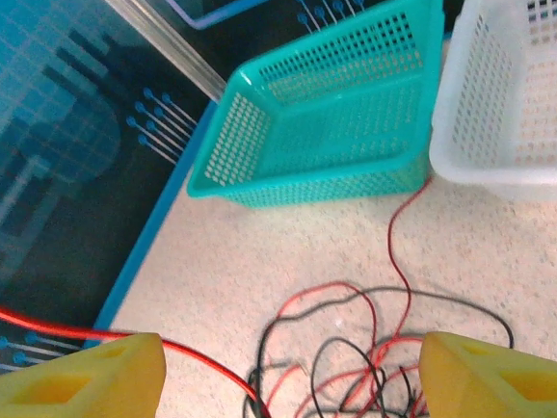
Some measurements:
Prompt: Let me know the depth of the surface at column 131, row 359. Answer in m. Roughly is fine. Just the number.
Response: 0.08

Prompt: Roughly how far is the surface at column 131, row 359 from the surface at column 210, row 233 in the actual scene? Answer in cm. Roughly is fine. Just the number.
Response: 58

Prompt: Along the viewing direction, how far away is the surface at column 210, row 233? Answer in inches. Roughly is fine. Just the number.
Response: 25

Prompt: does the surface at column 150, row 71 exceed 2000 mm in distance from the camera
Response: No.

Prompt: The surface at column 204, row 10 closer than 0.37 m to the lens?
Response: No.

